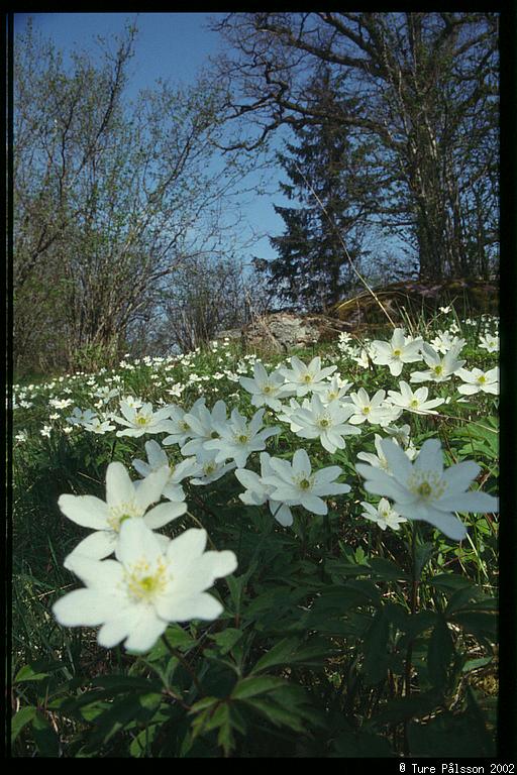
please estimate depth for the white anemone flower @ [145, 586]
(Unit: cm) Leave out the unit. -> 11.6
Figure out the length of the white anemone flower @ [145, 586]. (Unit: cm) Leave out the unit. -> 4.0
